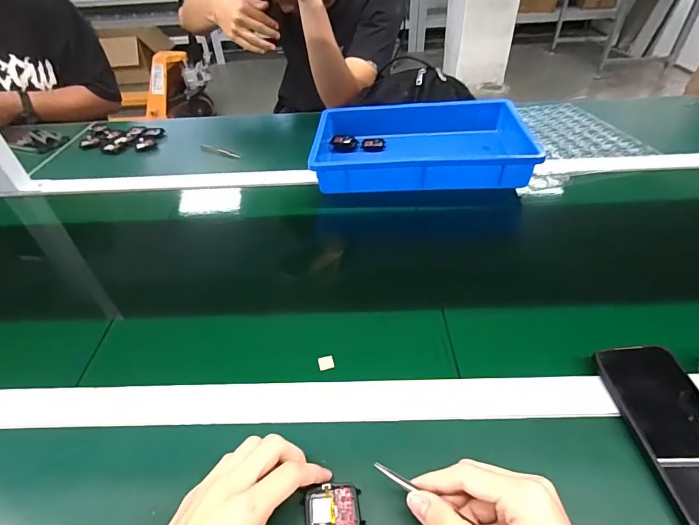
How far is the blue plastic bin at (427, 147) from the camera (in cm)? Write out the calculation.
Opposite edges: (308, 160), (545, 153)
Real size ≈ 44.4 cm
Size in the image = √((545 − 308)² + (160 − 153)²) = 237 px
Focal length ≈ 390 px
Distance = focal length × real size / size in the image = 390 × 44.4 / 237 = 73.1 cm
